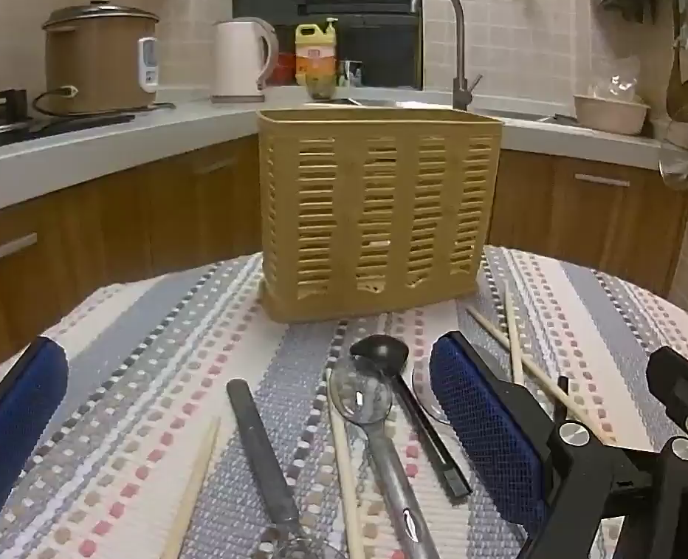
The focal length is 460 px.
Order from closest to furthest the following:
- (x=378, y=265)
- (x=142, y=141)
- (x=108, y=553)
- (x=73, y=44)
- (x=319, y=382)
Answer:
(x=108, y=553)
(x=319, y=382)
(x=378, y=265)
(x=142, y=141)
(x=73, y=44)

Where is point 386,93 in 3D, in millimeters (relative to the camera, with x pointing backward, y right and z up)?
(-1421, 158, 608)

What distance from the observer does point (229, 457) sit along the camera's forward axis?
21.8 cm

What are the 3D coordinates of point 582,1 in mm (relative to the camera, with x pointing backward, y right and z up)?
(-1083, 804, 804)

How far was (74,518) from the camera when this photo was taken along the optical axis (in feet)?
0.538

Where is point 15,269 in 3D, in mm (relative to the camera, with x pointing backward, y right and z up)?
(-385, -339, 0)

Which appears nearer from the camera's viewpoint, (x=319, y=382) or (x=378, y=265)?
(x=319, y=382)

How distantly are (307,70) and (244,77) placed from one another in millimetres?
392

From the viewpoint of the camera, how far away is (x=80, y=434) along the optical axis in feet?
0.690

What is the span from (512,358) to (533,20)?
4.482 feet

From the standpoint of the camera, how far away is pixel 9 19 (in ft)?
2.356

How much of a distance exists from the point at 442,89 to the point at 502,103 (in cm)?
20.6

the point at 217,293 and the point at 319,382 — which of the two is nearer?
the point at 319,382

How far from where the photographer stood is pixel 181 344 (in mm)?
299

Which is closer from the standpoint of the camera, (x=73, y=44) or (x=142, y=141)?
(x=142, y=141)

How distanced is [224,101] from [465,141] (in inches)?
38.98

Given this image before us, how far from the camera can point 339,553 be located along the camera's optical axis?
0.175 meters

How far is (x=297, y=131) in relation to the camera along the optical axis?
0.887ft

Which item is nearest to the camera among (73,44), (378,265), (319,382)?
(319,382)

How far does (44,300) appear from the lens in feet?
1.433

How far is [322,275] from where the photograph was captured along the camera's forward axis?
1.065 feet

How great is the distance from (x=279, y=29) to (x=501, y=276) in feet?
4.623

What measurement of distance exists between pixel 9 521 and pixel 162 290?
238 millimetres
